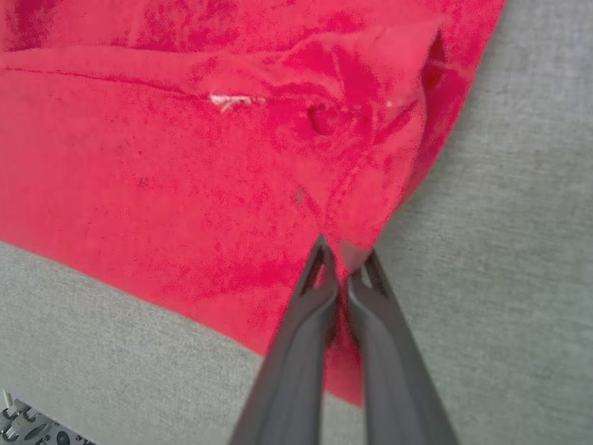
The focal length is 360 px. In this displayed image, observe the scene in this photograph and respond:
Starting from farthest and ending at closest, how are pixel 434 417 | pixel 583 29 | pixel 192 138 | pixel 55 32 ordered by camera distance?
pixel 55 32, pixel 192 138, pixel 583 29, pixel 434 417

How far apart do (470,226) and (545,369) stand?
51 mm

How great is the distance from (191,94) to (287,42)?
43 millimetres

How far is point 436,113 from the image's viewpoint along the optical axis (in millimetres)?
110

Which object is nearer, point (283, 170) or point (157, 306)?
point (283, 170)

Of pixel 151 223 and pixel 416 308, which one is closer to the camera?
pixel 416 308

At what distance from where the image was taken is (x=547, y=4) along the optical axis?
101 millimetres

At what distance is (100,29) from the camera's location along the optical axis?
0.559 feet

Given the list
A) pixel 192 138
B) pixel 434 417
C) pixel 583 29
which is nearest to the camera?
pixel 434 417

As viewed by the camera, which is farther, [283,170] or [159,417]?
[159,417]

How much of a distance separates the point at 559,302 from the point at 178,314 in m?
0.144

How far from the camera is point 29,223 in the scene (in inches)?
7.45

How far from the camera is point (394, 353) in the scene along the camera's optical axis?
65 mm

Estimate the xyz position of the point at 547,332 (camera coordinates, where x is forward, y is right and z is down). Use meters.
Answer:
(0.102, 0.079, 0.035)

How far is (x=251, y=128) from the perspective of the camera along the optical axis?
0.446 ft

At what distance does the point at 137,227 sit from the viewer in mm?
161

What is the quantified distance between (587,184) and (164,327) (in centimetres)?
16.9

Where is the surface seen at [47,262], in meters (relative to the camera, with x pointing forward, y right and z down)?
(0.189, -0.125, 0.020)

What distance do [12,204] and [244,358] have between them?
0.486ft

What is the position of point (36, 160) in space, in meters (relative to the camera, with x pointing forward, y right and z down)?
(0.182, -0.126, -0.030)

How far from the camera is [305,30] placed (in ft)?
0.425

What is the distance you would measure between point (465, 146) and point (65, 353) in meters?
0.211

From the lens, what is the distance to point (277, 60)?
12.3cm
